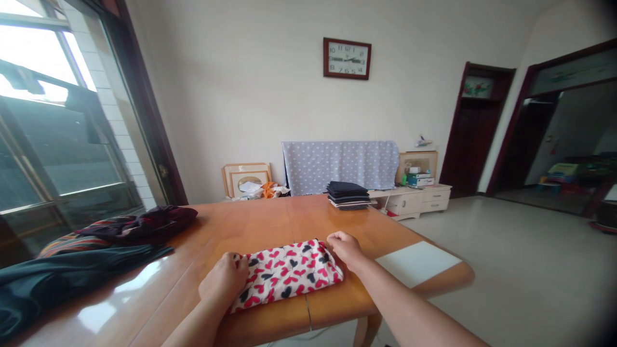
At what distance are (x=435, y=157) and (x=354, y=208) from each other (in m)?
2.363

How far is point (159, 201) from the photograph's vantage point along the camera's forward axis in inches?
57.38

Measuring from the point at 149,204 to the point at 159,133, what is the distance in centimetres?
90.6

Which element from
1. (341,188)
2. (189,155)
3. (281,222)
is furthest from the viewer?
(189,155)

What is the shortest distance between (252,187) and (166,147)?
845mm

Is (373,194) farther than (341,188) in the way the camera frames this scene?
Yes

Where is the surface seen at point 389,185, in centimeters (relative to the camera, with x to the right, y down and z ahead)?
(99.6, 12.7, 192.3)

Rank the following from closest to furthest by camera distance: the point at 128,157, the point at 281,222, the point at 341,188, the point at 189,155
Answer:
the point at 281,222 < the point at 341,188 < the point at 128,157 < the point at 189,155

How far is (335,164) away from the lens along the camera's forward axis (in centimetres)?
165.0

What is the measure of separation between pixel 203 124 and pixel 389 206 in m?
2.483

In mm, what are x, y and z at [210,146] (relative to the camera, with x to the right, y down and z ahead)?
(-1091, -453, 1685)

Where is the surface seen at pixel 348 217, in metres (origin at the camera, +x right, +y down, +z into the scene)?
(0.176, 0.244, 0.711)

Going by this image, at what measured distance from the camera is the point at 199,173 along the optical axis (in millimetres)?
1720

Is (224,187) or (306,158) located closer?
(306,158)

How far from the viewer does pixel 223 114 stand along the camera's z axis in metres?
1.615

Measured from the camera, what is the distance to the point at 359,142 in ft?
5.365

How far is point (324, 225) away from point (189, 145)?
183.3 cm

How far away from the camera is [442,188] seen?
79.05 inches

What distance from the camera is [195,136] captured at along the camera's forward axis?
164.5 centimetres

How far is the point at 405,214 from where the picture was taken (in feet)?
6.340

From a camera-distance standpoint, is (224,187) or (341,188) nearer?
(341,188)

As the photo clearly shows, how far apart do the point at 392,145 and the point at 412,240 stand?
160.0 cm

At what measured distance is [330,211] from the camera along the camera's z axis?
79.5 cm
